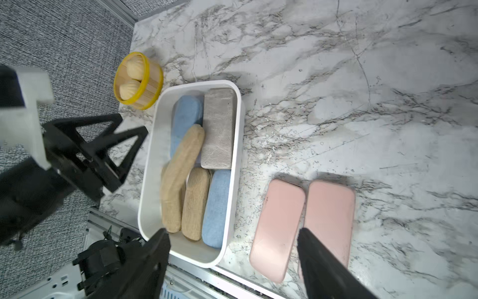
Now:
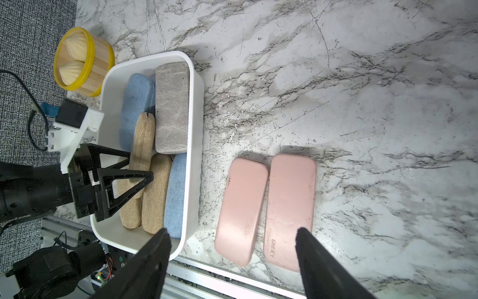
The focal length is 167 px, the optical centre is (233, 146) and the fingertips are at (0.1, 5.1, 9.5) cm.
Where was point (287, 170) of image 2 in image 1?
[325, 196]
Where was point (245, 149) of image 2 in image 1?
[281, 171]
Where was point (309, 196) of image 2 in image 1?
[347, 224]
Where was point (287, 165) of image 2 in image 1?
[326, 192]
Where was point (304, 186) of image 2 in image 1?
[341, 214]
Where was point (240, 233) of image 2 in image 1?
[276, 251]
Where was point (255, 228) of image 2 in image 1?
[290, 248]
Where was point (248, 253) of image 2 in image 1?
[282, 271]
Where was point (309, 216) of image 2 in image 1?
[346, 243]
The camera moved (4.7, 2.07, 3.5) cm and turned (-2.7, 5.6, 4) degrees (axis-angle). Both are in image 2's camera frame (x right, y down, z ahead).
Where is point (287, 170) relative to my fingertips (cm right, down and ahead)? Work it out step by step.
In image 1: (325, 196)
Lens distortion: small
With the camera's turn undone = (325, 196) rotated by (2.7, -5.6, -4) degrees = (307, 180)
Disparity in x = 307 − 287 = 20 px
Pixels from centre = 307 − 233 = 74 px
Depth = (focal length × move right − pixels from centre × move ahead) ÷ disparity = (167 × 4.7 − 74 × 3.5) ÷ 20 = (784.9 − 259) ÷ 20 = 525.9 ÷ 20 = 26.3 cm
Right of the camera ≈ 8.4 cm
Down from the camera ≈ 3.5 cm
From the fingertips = (right, down, depth) − fingertips = (8.4, 3.5, 26.3) − (0.1, 5.1, 9.5) = (8.3, -1.6, 16.8) cm
If I closed now, would that point be between the fingertips? no
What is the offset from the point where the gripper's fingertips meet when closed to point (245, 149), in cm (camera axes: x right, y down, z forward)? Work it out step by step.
In image 1: (281, 171)
Lens distortion: small
With the camera's turn undone = (281, 171) rotated by (2.7, -5.6, -4) degrees = (265, 160)
Disparity in x = 265 − 245 = 20 px
Pixels from centre = 265 − 233 = 32 px
Depth = (focal length × move right − pixels from centre × move ahead) ÷ disparity = (167 × 4.7 − 32 × 3.5) ÷ 20 = (784.9 − 112) ÷ 20 = 672.9 ÷ 20 = 33.6 cm
Right of the camera = (x − centre x) × depth ÷ focal length = (245 − 233) × 33.6 ÷ 167 = 2.4 cm
Down from the camera = (y − centre y) × depth ÷ focal length = (149 − 146) × 33.6 ÷ 167 = 0.6 cm
From the fingertips = (right, down, depth) − fingertips = (2.4, 0.6, 33.6) − (0.1, 5.1, 9.5) = (2.3, -4.5, 24.1) cm
If I closed now, would that point be between the fingertips? no
